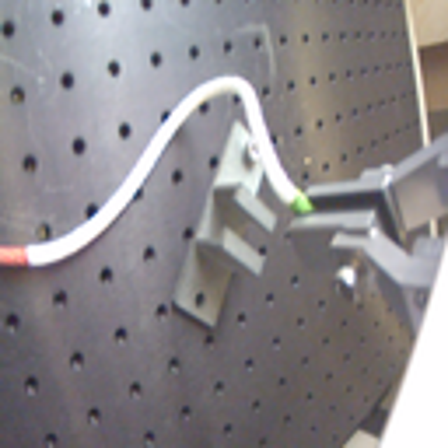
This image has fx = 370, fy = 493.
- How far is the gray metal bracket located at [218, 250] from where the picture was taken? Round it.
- 8 in
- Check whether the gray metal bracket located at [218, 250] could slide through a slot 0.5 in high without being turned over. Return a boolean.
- False
